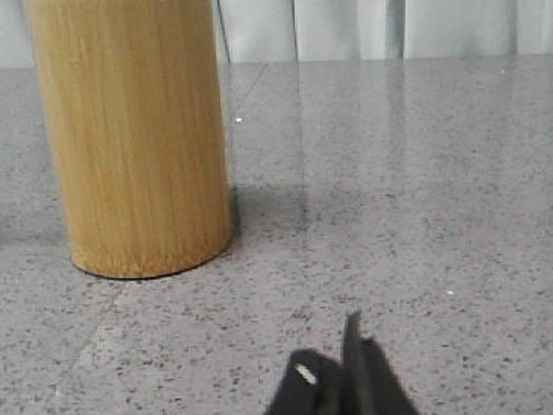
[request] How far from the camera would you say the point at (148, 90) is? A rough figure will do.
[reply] About 32 centimeters
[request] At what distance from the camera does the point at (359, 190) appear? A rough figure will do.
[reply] About 44 centimeters
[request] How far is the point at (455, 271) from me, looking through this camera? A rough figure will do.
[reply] About 34 centimeters
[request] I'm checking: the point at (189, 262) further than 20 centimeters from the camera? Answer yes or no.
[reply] Yes
